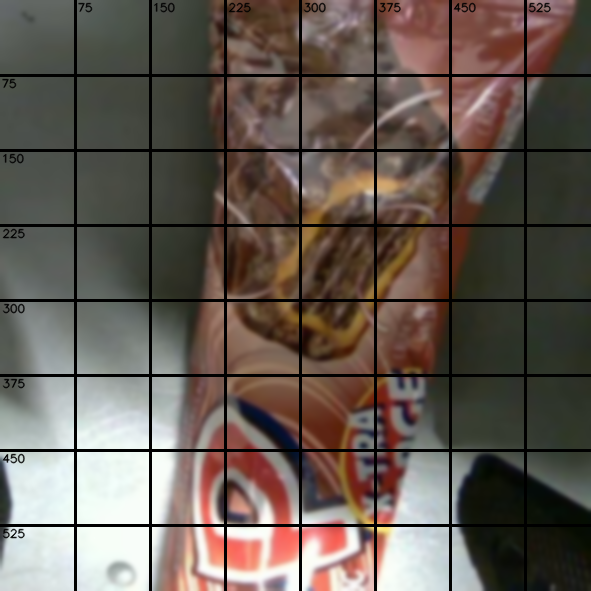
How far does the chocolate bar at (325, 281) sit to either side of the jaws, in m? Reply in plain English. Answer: The off-center distance of the chocolate bar at (325, 281) from the gripper centerline is 0.015m right.
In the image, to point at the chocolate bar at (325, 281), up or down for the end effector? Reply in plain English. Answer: To point straight at the chocolate bar at (325, 281), the robot's hand shifts in its camera picture up.
